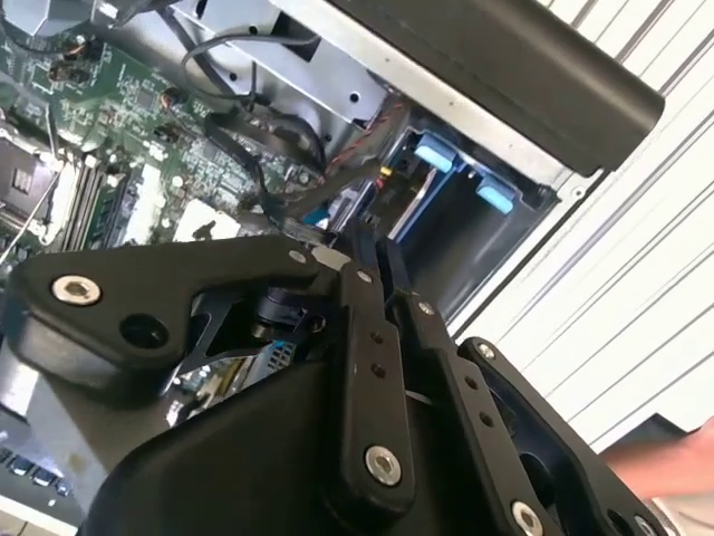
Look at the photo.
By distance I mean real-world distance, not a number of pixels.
**Question:** Compute the norm of the vector from the spot at pixel (587, 343) to the spot at pixel (349, 60). Use a full sentence.
**Answer:** The segment joining the spot at pixel (587, 343) and the spot at pixel (349, 60) has a length of 316 mm.

**Question:** Range to the spot at pixel (587, 343)? Use a full sentence.
**Answer:** The camera is separated from the spot at pixel (587, 343) by 388 mm.

**Question:** Give the depth of the spot at pixel (77, 388) relative to the camera. Use a full sentence.
**Answer:** The range from the camera to the spot at pixel (77, 388) is 67 mm.

**Question:** For this image, is the camera closer to the spot at pixel (231, 407) or not, when compared with the spot at pixel (472, 27)?
**Answer:** yes

**Question:** Is the spot at pixel (528, 294) set back farther from the camera than the spot at pixel (349, 60)?
**Answer:** yes

